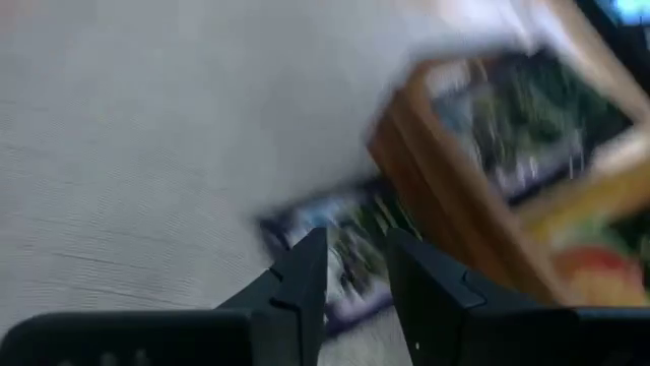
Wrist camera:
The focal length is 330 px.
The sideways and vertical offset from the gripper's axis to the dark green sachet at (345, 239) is 0.3 cm left and 3.2 cm down.
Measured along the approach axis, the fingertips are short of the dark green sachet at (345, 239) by 5.7 cm.
